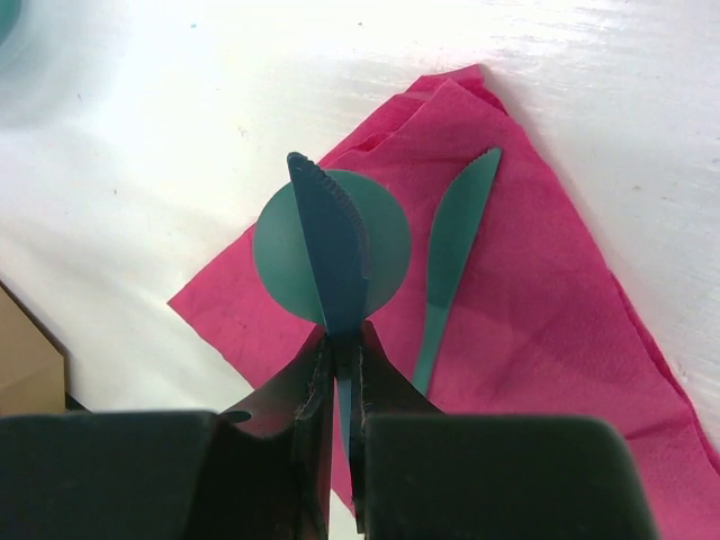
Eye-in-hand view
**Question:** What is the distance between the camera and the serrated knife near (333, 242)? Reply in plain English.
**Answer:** The image puts the serrated knife near (333, 242) at a depth of 10.9 centimeters.

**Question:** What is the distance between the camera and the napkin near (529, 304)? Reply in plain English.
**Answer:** The image puts the napkin near (529, 304) at a depth of 14.4 centimeters.

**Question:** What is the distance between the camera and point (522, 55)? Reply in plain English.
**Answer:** The image puts point (522, 55) at a depth of 11.5 centimeters.

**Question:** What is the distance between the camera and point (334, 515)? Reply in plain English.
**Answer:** The image puts point (334, 515) at a depth of 8.2 centimeters.

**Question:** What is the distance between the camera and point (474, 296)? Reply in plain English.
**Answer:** The image puts point (474, 296) at a depth of 15.4 centimeters.

